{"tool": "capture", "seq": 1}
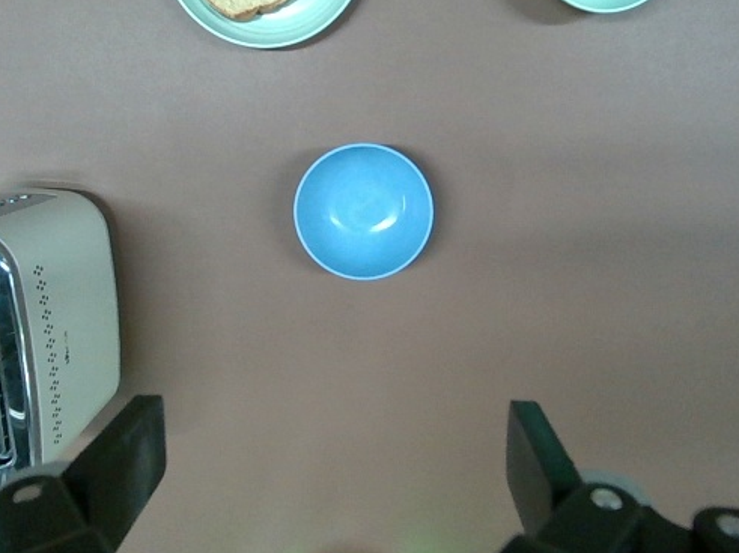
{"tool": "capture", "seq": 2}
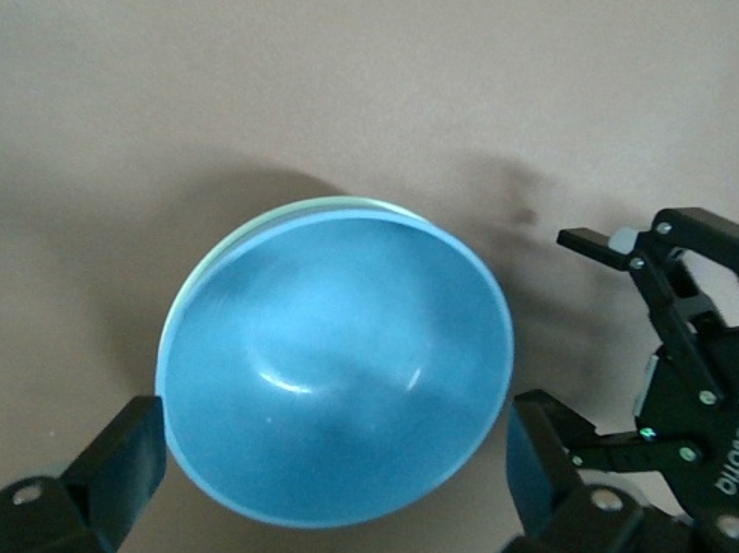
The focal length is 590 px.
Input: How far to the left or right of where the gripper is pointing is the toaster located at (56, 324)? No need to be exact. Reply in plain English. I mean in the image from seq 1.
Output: My estimate is 27 cm to the left.
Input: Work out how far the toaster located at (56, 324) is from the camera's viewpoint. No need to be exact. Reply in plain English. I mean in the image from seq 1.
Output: It's about 52 cm away.
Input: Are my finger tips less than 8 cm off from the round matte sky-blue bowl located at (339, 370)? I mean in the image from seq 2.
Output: No.
